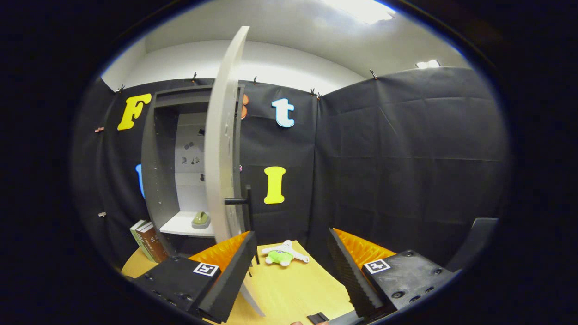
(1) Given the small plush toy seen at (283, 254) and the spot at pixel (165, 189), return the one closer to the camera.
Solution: The spot at pixel (165, 189).
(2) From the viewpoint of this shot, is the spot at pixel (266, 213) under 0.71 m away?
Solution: No.
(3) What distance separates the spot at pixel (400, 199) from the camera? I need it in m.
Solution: Approximately 0.609 m.
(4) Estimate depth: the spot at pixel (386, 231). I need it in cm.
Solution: Approximately 64.5 cm.
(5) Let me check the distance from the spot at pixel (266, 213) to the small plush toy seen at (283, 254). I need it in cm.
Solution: Approximately 52.1 cm.
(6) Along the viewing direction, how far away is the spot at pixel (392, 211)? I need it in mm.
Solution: Approximately 641 mm.
